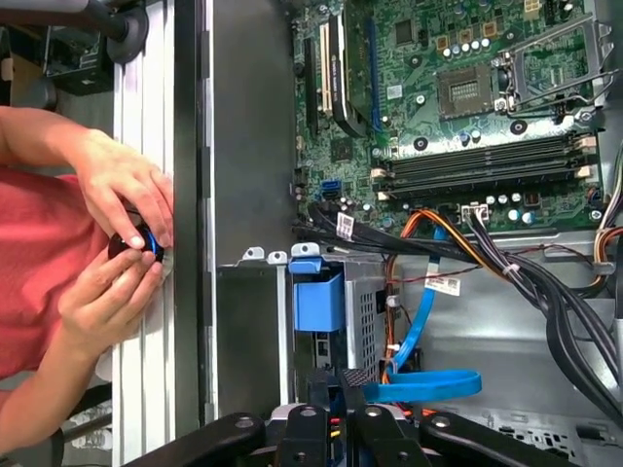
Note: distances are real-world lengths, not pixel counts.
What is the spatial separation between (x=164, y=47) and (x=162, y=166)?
0.536ft

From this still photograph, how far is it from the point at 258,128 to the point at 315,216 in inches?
3.34

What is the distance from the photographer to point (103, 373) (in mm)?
731

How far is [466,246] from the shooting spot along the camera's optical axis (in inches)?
10.23

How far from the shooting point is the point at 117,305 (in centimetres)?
41.7

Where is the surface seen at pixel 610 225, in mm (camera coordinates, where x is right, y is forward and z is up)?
(206, 261, 9)

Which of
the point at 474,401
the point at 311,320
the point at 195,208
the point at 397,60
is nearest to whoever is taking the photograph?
the point at 311,320

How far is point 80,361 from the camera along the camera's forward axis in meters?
0.492

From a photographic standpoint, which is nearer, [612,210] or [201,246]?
[201,246]

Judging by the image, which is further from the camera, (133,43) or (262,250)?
(133,43)

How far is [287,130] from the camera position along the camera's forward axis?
0.373m

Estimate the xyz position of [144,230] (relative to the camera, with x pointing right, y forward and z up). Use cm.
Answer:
(-18.9, 44.2, 0.9)

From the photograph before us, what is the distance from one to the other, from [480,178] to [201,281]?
0.222 metres

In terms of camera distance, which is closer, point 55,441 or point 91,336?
point 91,336

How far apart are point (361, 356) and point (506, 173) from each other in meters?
0.182

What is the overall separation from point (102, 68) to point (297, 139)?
5.679ft

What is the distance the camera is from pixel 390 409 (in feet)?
0.397

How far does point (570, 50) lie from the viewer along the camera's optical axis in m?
0.286

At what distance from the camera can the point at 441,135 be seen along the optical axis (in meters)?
0.325

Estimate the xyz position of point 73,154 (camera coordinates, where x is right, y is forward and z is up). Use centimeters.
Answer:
(-29.5, 47.9, 10.5)

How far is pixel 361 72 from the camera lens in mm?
316

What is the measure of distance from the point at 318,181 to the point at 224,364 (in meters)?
0.193

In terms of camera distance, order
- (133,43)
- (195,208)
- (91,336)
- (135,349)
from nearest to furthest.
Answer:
(195,208) → (91,336) → (135,349) → (133,43)
